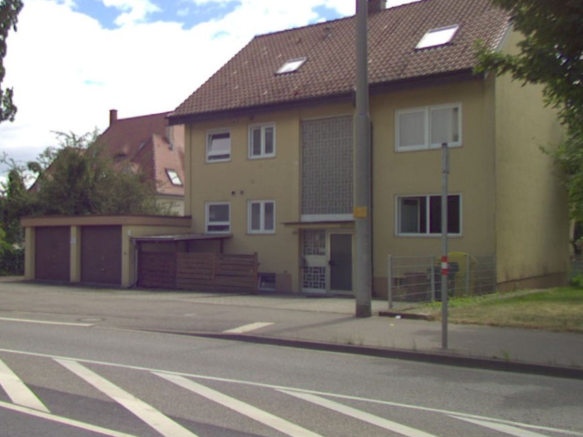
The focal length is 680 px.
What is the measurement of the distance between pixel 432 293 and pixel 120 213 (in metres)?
21.6

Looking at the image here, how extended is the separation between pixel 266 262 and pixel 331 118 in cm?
539

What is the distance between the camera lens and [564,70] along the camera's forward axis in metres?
11.9

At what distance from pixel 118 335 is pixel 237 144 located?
1405 centimetres

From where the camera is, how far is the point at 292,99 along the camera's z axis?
24064 mm

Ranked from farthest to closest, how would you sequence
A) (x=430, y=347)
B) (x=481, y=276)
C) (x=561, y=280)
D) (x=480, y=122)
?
(x=561, y=280)
(x=480, y=122)
(x=481, y=276)
(x=430, y=347)

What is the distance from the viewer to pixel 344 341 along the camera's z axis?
38.4 feet

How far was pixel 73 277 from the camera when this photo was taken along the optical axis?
81.4 ft

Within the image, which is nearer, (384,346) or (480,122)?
(384,346)

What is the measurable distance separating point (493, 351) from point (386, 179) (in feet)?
40.7

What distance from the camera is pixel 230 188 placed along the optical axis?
25.6 metres

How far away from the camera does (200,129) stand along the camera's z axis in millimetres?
25608

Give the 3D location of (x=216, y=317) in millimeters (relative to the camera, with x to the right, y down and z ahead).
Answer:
(-1672, 2154, 15125)

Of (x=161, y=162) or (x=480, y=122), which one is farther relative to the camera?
(x=161, y=162)

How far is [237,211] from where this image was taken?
83.2 ft

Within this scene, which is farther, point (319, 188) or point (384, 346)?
point (319, 188)

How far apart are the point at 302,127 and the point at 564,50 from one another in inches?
464

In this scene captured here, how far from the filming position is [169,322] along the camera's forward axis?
14.5 meters

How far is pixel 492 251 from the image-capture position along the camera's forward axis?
21428mm

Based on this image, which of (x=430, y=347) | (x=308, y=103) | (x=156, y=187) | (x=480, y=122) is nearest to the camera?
(x=430, y=347)

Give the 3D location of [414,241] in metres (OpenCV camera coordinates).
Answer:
(3.74, 0.71, 22.71)

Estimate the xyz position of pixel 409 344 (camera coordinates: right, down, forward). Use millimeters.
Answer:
(1855, 1990, 11658)

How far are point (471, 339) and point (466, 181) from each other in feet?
34.2
